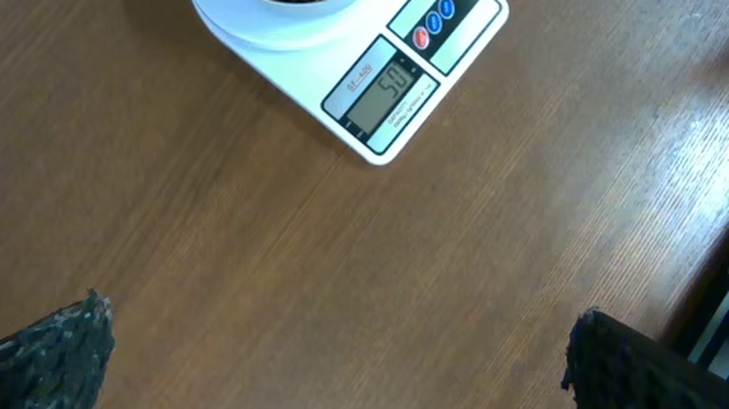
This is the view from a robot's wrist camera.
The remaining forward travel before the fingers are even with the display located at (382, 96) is 26 cm.
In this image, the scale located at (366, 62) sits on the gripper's right.
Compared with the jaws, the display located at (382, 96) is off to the right.
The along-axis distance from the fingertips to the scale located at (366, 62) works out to 27 cm.
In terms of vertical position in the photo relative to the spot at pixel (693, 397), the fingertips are further up.
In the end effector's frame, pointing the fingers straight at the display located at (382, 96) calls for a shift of 2 cm right and 4 cm down.
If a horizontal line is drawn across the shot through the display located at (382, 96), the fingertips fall below it.
